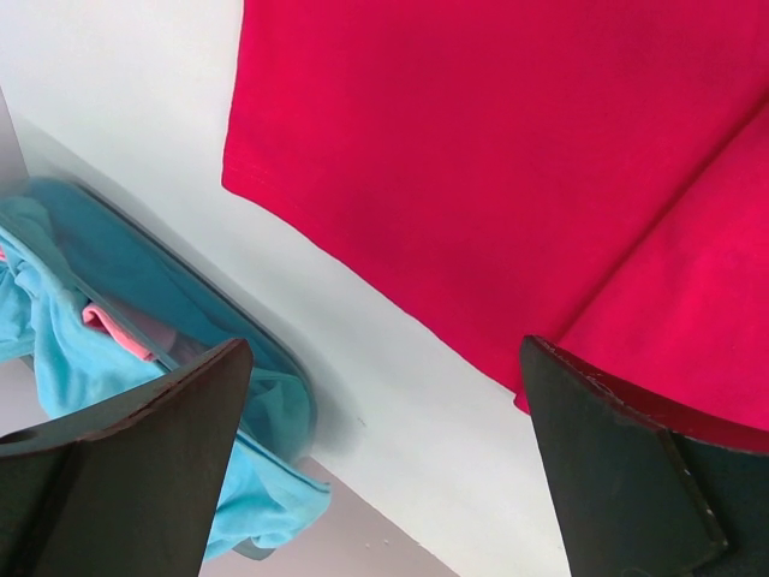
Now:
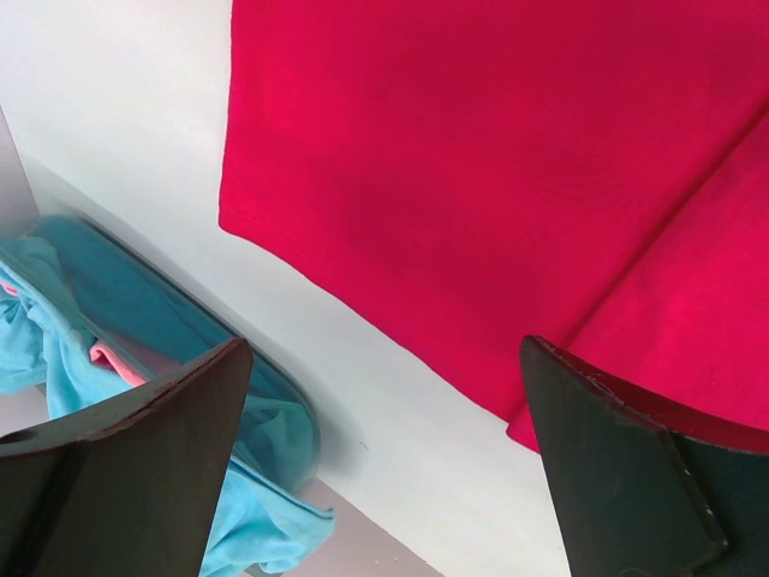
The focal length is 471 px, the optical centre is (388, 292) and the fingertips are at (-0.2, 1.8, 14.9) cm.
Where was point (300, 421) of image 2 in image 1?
[297, 394]
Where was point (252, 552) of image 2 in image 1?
[246, 525]
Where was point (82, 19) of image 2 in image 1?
out of view
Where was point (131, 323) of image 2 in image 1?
[126, 288]
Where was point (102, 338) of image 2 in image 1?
[96, 300]
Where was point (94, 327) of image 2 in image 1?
[87, 289]
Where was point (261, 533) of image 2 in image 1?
[255, 505]
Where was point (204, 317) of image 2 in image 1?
[201, 286]
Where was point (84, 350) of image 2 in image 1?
[76, 311]
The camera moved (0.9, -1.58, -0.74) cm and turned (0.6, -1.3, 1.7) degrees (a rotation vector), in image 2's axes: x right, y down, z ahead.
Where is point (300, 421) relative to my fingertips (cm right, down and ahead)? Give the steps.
In image 1: (297, 394)
Lens distortion: small
With the camera's turn undone = (297, 394) rotated by (-0.6, 1.3, -1.7) degrees = (311, 401)
Shift in y = 401 − 421 = -20 px
Pixels from centre = 401 − 292 = 109 px
Depth = (focal length × move down − pixels from centre × move ahead) ÷ shift = (471 × (-1.58) − 109 × (-0.74)) ÷ (-20) = (-744.18 − (-80.66)) ÷ (-20) = -663.52 ÷ (-20) = 33.2 cm
Right of the camera = (x − centre x) × depth ÷ focal length = (300 − 388) × 33.2 ÷ 471 = -6.2 cm
Down from the camera = (y − centre y) × depth ÷ focal length = (421 − 292) × 33.2 ÷ 471 = 9.1 cm
From the fingertips = (right, down, depth) − fingertips = (-6.2, 9.1, 33.2) − (-0.2, 1.8, 14.9) = (-6.0, 7.3, 18.3) cm
Would closing now pinch that exact spot? no
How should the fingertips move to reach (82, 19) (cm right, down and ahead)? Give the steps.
In image 1: out of view, so can't triangulate
Estimated depth ≈ 25.6 cm
Right of the camera ≈ -16.9 cm
Down from the camera ≈ -15.0 cm
From the fingertips = (right, down, depth) − fingertips = (-16.9, -15.0, 25.6) − (-0.2, 1.8, 14.9) = (-16.7, -16.8, 10.7) cm
Would closing now pinch that exact spot? no
